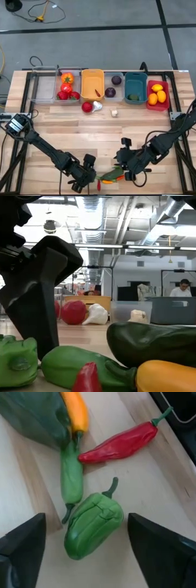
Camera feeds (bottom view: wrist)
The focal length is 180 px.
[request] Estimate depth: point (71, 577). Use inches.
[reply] 4.1 inches
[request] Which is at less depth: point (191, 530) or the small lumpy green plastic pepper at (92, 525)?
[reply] the small lumpy green plastic pepper at (92, 525)
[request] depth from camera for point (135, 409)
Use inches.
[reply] 5.3 inches
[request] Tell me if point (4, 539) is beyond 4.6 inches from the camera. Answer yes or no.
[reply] no
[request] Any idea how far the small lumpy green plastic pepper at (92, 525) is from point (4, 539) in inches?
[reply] 1.7 inches
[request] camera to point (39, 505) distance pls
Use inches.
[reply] 4.3 inches
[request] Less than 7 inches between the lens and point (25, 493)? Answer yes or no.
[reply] yes
